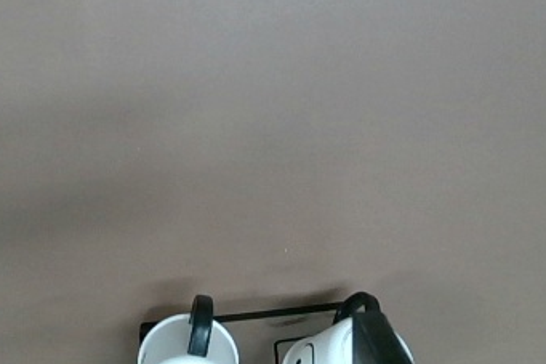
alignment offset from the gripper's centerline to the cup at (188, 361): 6 mm to the left and 191 mm down
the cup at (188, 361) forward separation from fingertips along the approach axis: 317 mm
